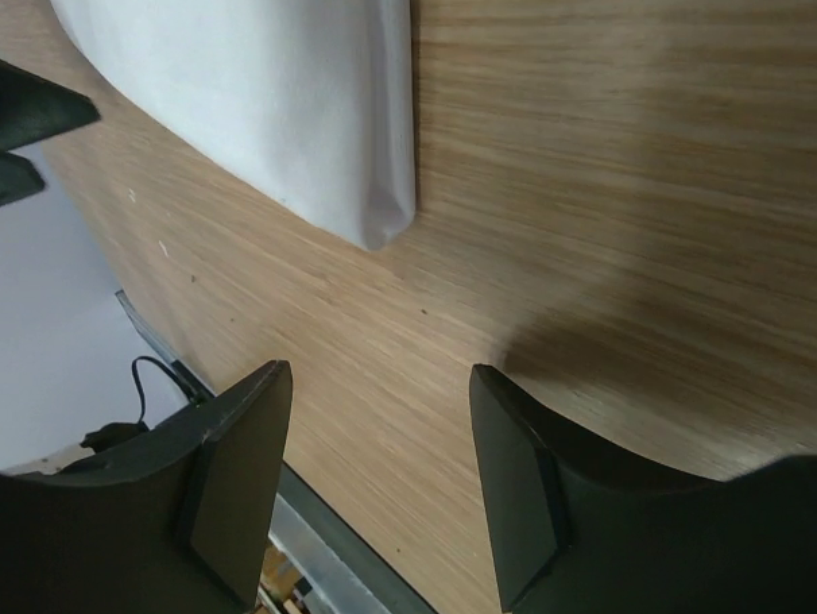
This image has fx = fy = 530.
How far left/right must the TCP travel to sit in line with the white cloth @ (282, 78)? A rough figure will do.
20mm to the left

Looking at this photo, what's the depth of the white cloth? A rough figure will do.
112mm

